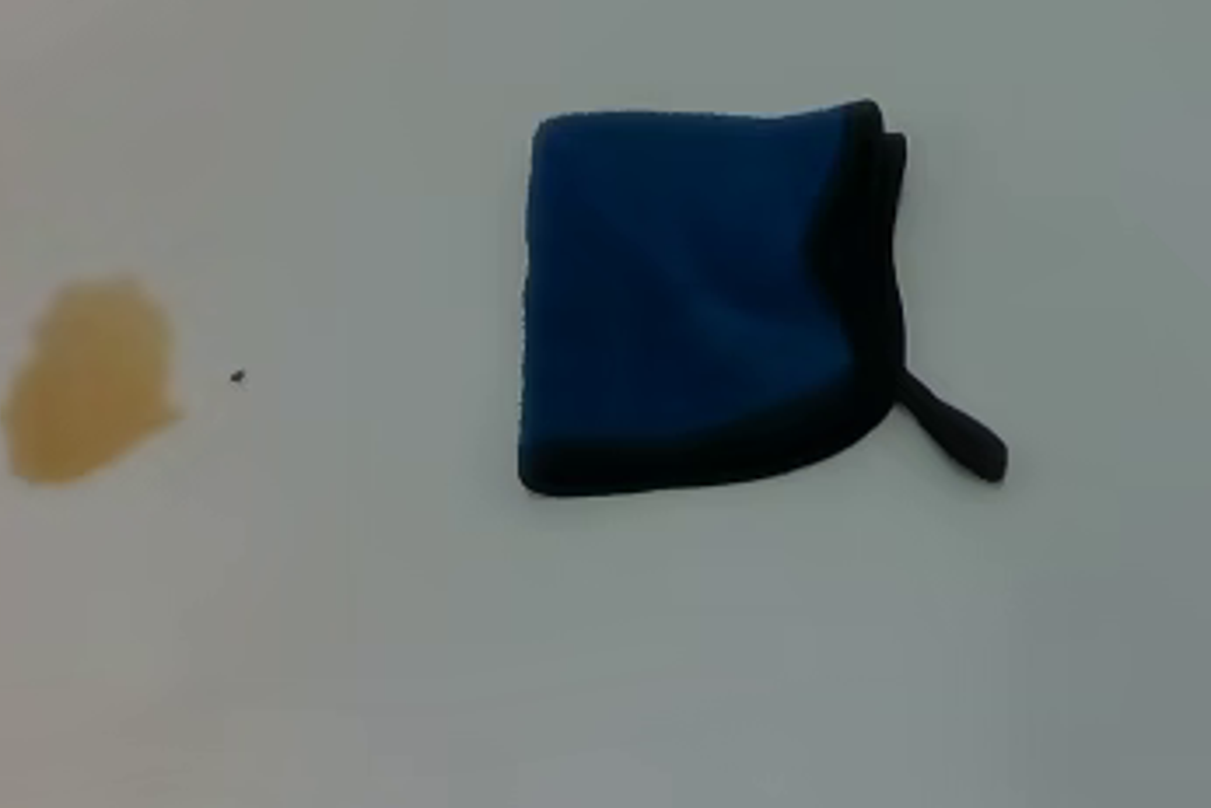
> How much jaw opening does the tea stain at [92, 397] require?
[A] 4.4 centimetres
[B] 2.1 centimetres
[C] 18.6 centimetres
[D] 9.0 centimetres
[A]
